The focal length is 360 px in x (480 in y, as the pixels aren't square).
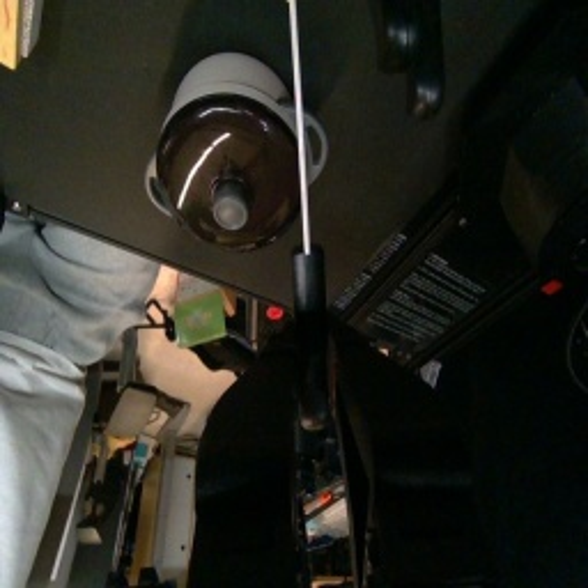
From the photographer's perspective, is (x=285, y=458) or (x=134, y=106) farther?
(x=134, y=106)

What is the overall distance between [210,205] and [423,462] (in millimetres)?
248

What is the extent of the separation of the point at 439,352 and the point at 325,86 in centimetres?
37.4

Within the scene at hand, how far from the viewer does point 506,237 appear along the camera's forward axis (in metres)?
0.38

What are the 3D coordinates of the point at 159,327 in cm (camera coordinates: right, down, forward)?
(-71.5, 13.3, 188.1)

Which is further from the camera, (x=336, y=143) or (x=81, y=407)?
(x=81, y=407)

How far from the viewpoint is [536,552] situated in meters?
0.41

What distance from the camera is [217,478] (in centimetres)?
7.1

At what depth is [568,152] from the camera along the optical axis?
0.913ft

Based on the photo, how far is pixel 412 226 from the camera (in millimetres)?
401

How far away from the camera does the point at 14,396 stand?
70.3 centimetres

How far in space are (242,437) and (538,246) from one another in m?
0.31

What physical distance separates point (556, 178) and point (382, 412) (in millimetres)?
289

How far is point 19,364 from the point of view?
27.79 inches

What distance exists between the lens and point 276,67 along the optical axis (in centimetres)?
28.9

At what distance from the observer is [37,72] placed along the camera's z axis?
0.943ft

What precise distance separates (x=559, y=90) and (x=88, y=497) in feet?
7.32

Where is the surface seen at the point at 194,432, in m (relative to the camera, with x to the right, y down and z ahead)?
(-0.819, 0.837, 2.881)

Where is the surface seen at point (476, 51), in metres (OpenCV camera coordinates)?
(0.142, -0.143, 0.282)

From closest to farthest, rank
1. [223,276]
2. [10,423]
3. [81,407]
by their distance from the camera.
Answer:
[223,276] < [10,423] < [81,407]

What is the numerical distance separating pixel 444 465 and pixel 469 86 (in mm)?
301

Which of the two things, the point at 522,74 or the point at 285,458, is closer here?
the point at 285,458

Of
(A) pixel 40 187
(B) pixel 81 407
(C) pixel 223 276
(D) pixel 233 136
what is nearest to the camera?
(D) pixel 233 136
